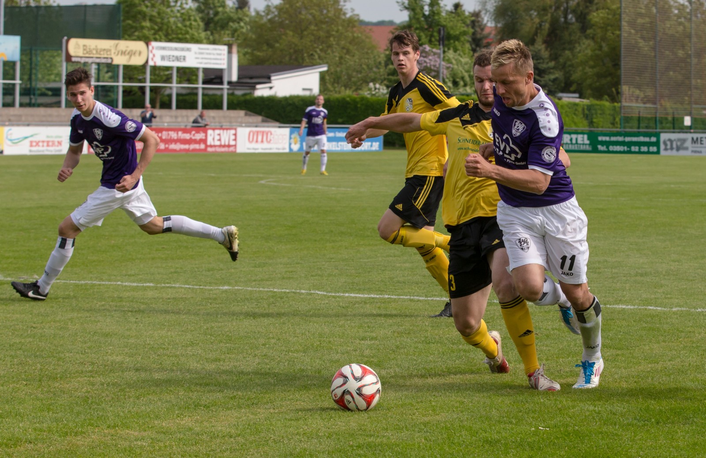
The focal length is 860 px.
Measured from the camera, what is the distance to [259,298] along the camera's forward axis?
320 inches

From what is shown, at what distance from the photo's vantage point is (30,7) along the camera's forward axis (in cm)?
4675

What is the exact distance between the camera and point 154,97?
6159cm

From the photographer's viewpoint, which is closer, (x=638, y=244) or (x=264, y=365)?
(x=264, y=365)

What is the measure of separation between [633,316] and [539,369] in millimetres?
2396

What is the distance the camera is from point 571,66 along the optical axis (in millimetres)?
76312

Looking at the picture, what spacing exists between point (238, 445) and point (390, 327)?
9.63 ft

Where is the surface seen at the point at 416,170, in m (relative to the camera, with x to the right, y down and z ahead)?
(0.57, -0.52, 7.59)

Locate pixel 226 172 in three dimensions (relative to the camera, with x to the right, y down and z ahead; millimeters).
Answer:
(-3743, -1685, 25344)

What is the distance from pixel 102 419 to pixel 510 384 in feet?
7.85

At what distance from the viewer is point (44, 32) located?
46.8 meters

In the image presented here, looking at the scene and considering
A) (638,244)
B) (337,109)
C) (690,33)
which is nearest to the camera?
(638,244)

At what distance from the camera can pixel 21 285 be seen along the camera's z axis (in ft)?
26.3

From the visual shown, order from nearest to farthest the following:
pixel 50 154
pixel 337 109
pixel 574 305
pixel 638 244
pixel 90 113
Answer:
1. pixel 574 305
2. pixel 90 113
3. pixel 638 244
4. pixel 50 154
5. pixel 337 109

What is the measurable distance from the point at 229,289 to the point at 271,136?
98.5 feet

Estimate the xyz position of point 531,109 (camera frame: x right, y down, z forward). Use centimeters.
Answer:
(98, -65, 469)

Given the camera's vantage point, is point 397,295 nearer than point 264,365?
No

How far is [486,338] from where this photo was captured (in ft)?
17.5

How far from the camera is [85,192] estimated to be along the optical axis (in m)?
18.9

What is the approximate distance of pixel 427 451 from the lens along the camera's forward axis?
155 inches

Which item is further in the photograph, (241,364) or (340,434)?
(241,364)

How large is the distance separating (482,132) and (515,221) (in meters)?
0.99

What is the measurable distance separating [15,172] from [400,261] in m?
16.8
